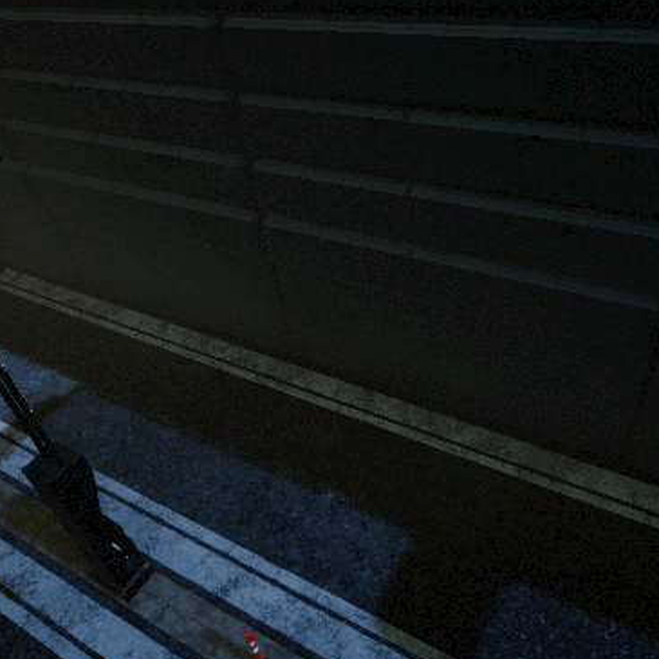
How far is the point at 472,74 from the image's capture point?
6.13m

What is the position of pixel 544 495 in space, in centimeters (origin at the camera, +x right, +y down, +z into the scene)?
(315, 242, 822)

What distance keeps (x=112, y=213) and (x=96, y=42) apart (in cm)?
326

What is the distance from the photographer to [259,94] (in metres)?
7.98

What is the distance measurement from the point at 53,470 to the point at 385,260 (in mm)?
4933

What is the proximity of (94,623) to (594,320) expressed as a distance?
7.49m

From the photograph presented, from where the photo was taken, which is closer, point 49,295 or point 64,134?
point 64,134

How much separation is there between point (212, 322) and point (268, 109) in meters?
5.31

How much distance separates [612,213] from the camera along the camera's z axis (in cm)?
637

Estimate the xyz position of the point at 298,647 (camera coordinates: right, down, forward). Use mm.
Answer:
(-357, 3902, 7064)

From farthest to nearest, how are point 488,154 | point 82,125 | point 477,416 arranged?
point 82,125 → point 477,416 → point 488,154

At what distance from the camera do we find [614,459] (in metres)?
8.44

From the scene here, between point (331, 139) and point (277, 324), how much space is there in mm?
4215

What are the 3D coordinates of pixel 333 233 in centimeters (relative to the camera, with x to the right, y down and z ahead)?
(8, -142, 862)

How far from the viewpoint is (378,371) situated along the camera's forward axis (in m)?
10.2

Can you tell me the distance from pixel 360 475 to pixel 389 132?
5.03 m

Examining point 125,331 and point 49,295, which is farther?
point 49,295

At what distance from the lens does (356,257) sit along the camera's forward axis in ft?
28.1

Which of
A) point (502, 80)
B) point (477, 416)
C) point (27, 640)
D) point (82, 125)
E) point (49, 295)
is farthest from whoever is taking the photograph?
point (49, 295)

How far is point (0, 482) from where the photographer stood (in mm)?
9667

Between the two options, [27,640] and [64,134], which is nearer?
[27,640]

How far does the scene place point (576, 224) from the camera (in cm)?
645

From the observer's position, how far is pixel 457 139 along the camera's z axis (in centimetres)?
664
